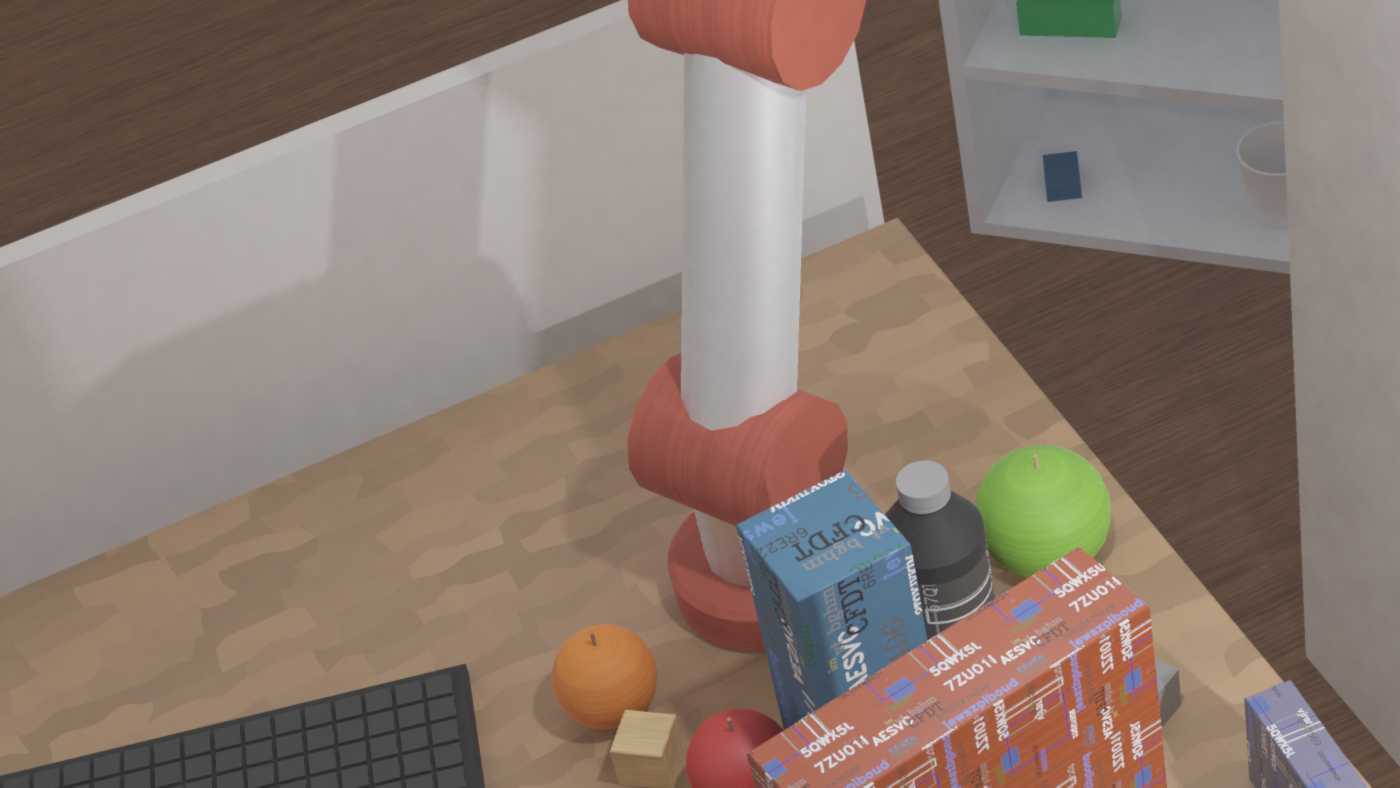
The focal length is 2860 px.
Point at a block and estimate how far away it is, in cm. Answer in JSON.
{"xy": [647, 749], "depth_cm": 166.8}
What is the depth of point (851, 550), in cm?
153.0
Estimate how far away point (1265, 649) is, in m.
2.567
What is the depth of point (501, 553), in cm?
185.1
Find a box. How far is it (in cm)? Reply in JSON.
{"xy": [829, 593], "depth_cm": 151.9}
